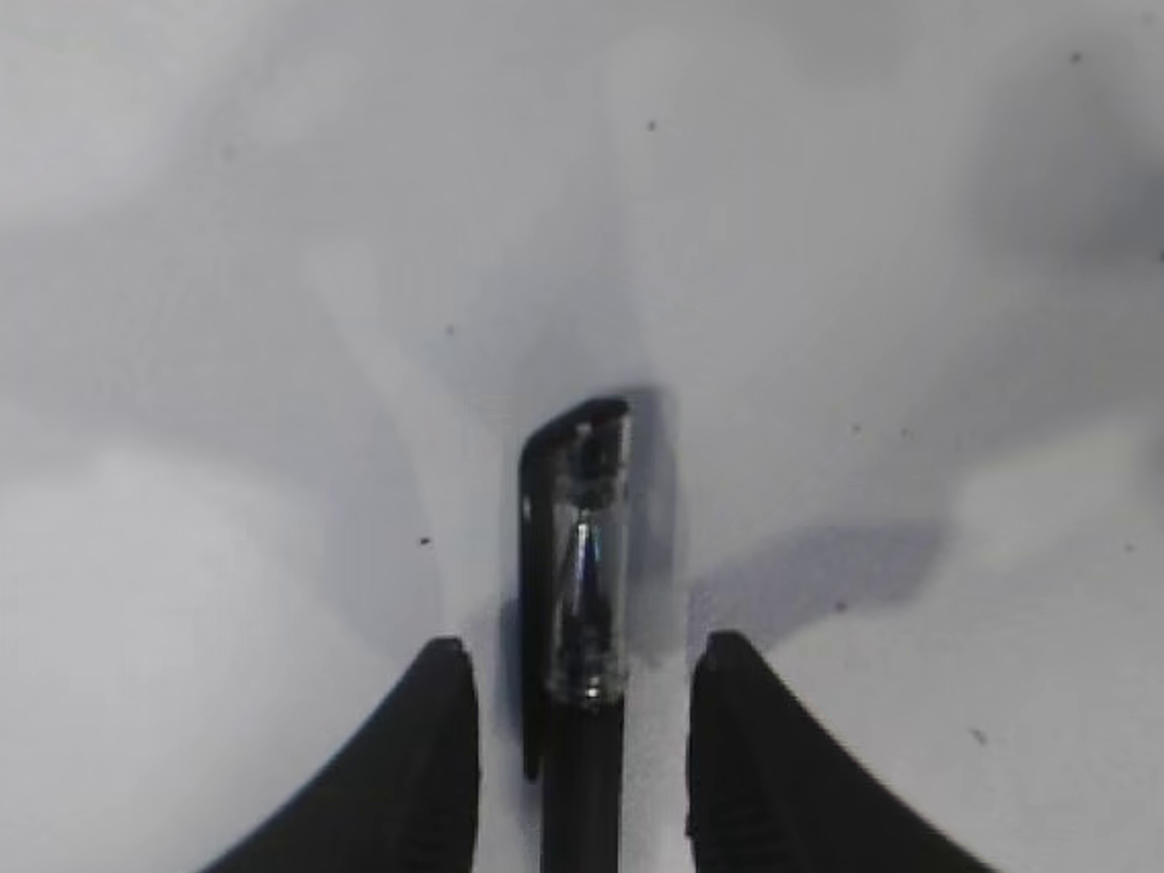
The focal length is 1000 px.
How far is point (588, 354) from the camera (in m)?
0.120
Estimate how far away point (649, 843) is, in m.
0.140
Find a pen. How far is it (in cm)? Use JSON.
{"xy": [577, 457], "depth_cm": 11.6}
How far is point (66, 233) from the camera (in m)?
0.115
